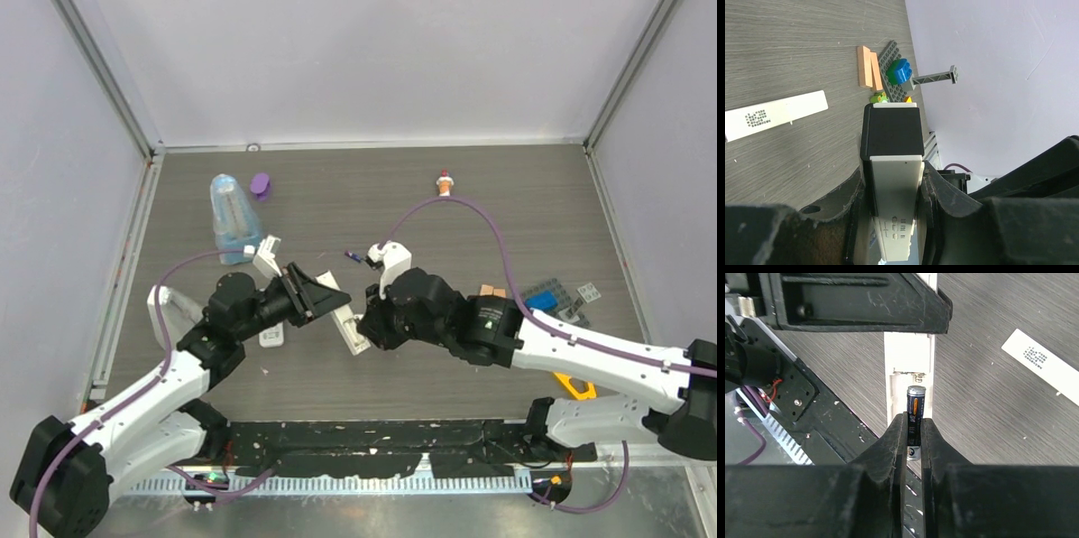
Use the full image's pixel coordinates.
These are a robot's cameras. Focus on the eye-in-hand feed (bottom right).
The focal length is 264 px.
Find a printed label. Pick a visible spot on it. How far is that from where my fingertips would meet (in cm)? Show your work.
Where the fingertips would meet: pixel (914, 422), depth ≈ 14.9 cm
Printed label: pixel (1069, 379), depth ≈ 28.8 cm
Forward = object depth - fingertip depth = 28.8 - 14.9 = 13.9 cm
Right of the fingertips ≈ 16.7 cm
Down from the fingertips ≈ -3.1 cm
Total distance = sqrt(forward^2 + right^2 + down^2) = sqrt(13.9^2 + 16.7^2 + (-3.1)^2) = 21.9 cm
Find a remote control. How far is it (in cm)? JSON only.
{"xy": [898, 361], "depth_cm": 15.4}
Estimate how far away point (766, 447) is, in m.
0.43
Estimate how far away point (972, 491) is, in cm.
3.3
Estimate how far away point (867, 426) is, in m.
0.37
